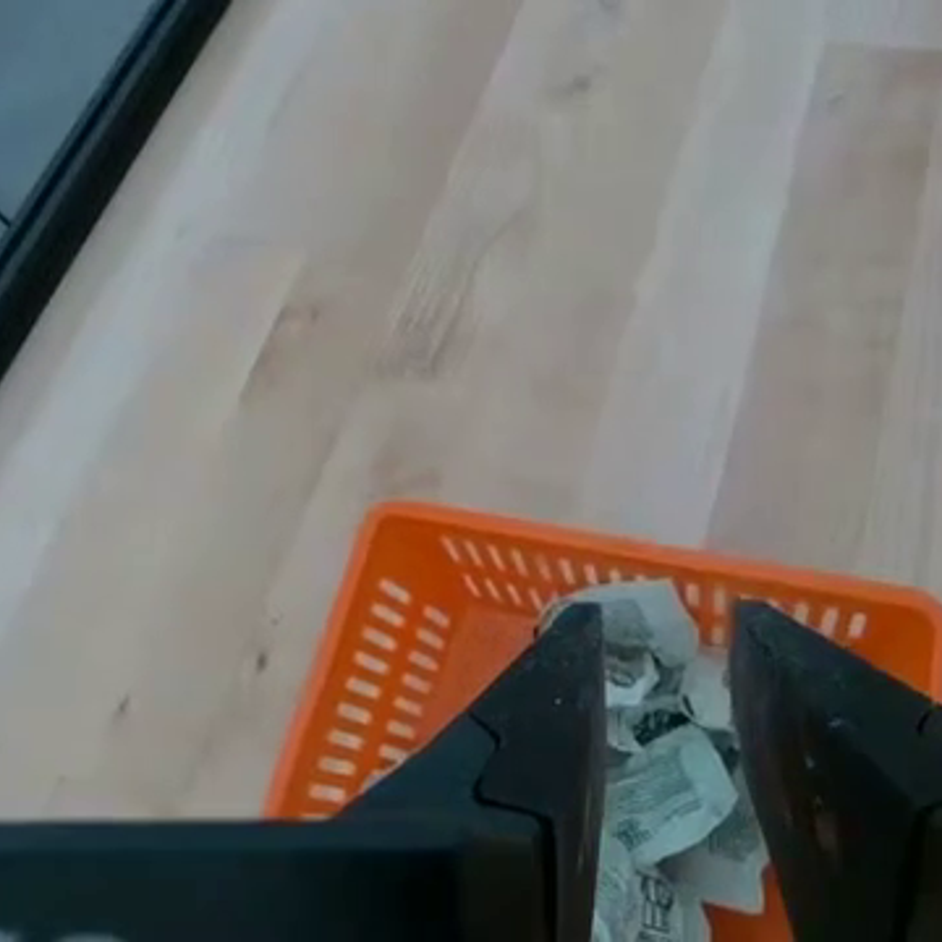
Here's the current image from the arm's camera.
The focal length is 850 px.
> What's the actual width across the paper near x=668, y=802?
I'd say 3.3 cm.
